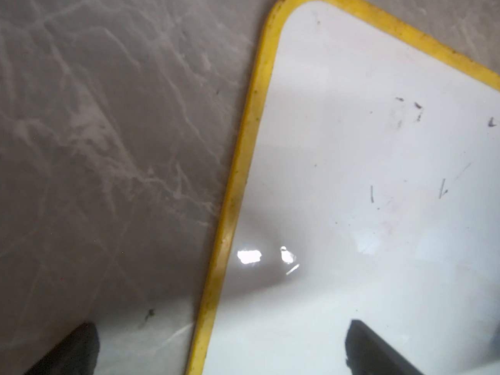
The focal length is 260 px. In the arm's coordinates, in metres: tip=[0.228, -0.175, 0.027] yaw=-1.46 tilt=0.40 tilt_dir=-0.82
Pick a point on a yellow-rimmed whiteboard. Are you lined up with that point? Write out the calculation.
Yellow-rimmed whiteboard: at (416, 217)
Going straight down, the gripper lands at: (212, 311)
Offset right in the image: about 0.107 m
Offset up in the image: about 0.027 m
Image right, in the arm's axes = (cos(yaw), sin(yaw)) = (cos(-1.46), sin(-1.46)) = (0.111, -0.994)
Image up, in the arm's axes = (-sin(yaw), cos(yaw)) = (0.994, 0.111)
Move = offset right * image right + offset up * image up = 0.107 * (0.111, -0.994) + 0.027 * (0.994, 0.111) = (0.039, -0.103) m
Target = tip + move = (0.228, -0.175) + (0.039, -0.103) = (0.267, -0.278) m
Distance to move = sqrt(0.039^2 + (-0.103)^2) = 0.110 m
Lined up (within 0.02 m)? 0.110 >= 0.02, so no
